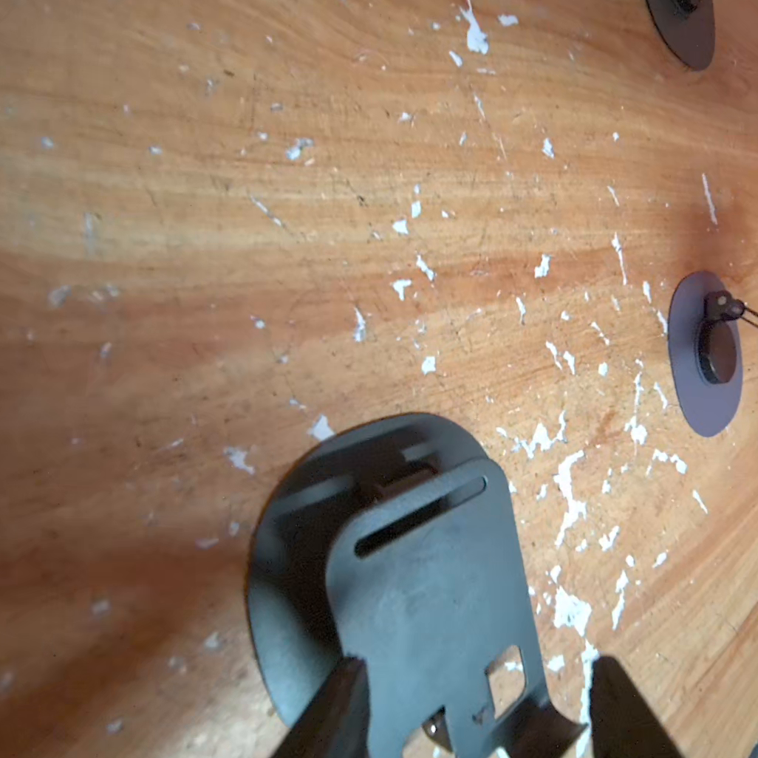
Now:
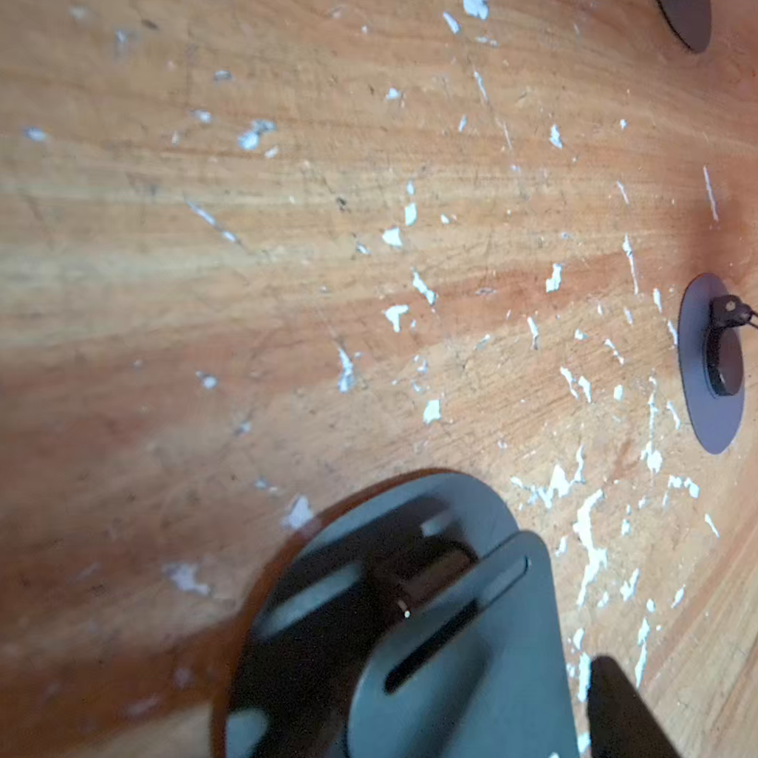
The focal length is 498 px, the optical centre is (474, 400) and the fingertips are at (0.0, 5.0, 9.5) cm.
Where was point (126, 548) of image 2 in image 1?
[200, 432]
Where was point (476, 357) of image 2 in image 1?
[468, 326]
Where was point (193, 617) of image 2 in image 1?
[243, 488]
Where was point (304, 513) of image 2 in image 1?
[324, 428]
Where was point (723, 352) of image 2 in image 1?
[715, 342]
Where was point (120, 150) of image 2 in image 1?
[206, 160]
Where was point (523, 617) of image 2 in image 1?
[482, 526]
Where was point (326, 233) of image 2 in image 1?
[348, 222]
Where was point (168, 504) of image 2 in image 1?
[229, 406]
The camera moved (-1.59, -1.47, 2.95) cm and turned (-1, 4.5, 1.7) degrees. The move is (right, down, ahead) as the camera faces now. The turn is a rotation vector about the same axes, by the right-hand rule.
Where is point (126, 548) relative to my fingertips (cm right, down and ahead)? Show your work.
In image 1: (200, 432)
Lens distortion: small
With the camera's turn undone = (200, 432) rotated by (1, -4.5, -1.7) degrees = (148, 434)
Shift in y = 434 − 548 = -114 px
Pixels from centre = 434 − 400 = 34 px
Depth = (focal length × move down − pixels from centre × move ahead) ÷ shift = (498 × (-1.47) − 34 × 2.95) ÷ (-114) = (-732.06 − 100.3) ÷ (-114) = -832.36 ÷ (-114) = 7.3 cm
Right of the camera ≈ -5.1 cm
Down from the camera ≈ 2.0 cm
Offset = (right, down, depth) − fingertips = (-5.1, 2.0, 7.3) − (0.0, 5.0, 9.5) = (-5.1, -3.0, -2.2) cm
Is that point where the fingertips would close? no
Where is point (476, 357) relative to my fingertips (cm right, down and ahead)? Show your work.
In image 1: (468, 326)
Lens distortion: small
With the camera's turn undone = (468, 326) rotated by (1, -4.5, -1.7) degrees = (426, 318)
Shift in x = 426 − 476 = -50 px
Pixels from centre = 426 − 474 = -48 px
Depth = (focal length × move right − pixels from centre × move ahead) ÷ shift = (498 × (-1.59) − (-48) × 2.95) ÷ (-50) = (-791.82 − (-141.6)) ÷ (-50) = -650.22 ÷ (-50) = 13.0 cm
Right of the camera = (x − centre x) × depth ÷ focal length = (476 − 474) × 13.0 ÷ 498 = 0.1 cm
Down from the camera = (y − centre y) × depth ÷ focal length = (357 − 400) × 13.0 ÷ 498 = -1.1 cm
Offset = (right, down, depth) − fingertips = (0.1, -1.1, 13.0) − (0.0, 5.0, 9.5) = (0.1, -6.1, 3.5) cm
Is that point where the fingertips would close? no
